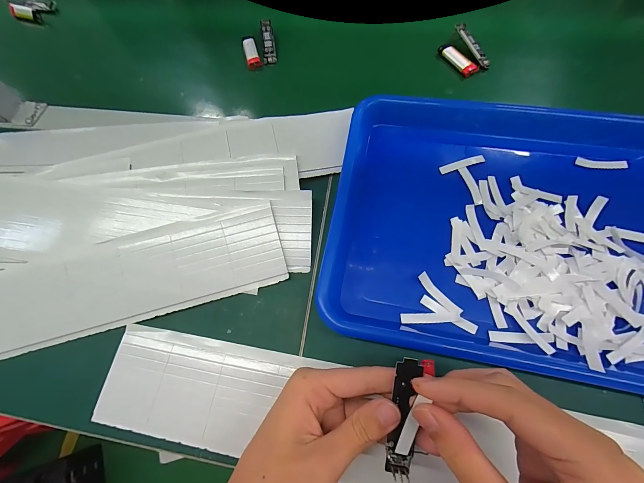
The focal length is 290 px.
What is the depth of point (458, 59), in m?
0.358
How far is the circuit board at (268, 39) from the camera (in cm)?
39.8
